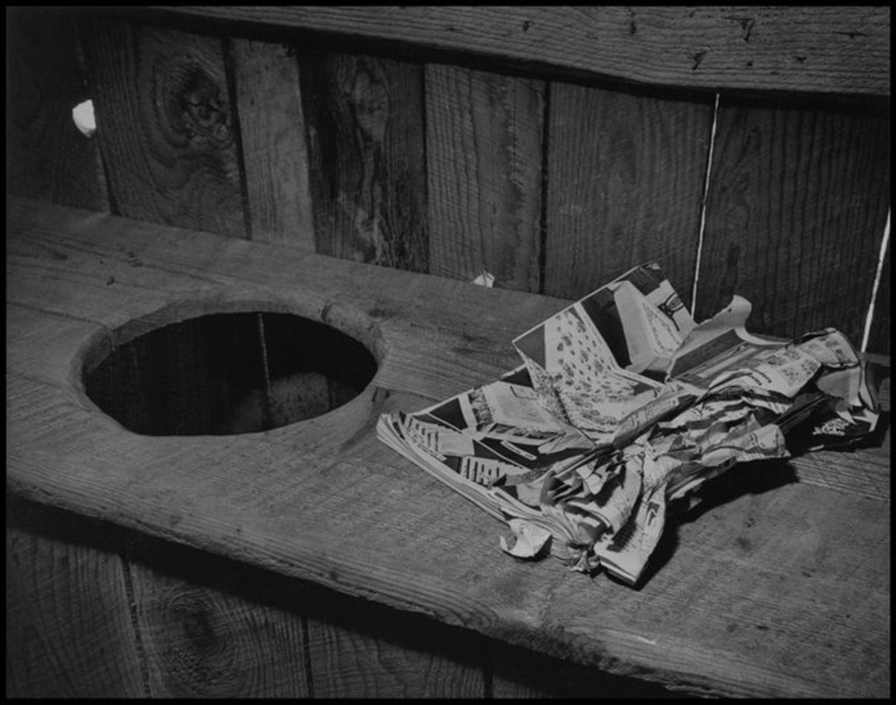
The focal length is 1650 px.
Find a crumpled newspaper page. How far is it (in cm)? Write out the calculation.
Pixel: (631, 420)
Opposite edges: (420, 466), (861, 363)
Span in pixels = sqrt((861 - 420)^2 + (466 - 363)^2) = 453 px
Actual span: about 35.3 cm
Depth = focal length * actual span / span in pixels = 1650 * 35.3 / 453 = 128.6 cm
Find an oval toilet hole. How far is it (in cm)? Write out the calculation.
Pixel: (229, 373)
Opposite edges: (84, 387), (374, 360)
Span in pixels = sqrt((374 - 84)^2 + (387 - 360)^2) = 291 px
Actual span: about 28.0 cm
Depth = focal length * actual span / span in pixels = 1650 * 28.0 / 291 = 158.8 cm
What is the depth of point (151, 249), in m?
1.594
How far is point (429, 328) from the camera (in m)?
1.440
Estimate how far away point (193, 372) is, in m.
1.582
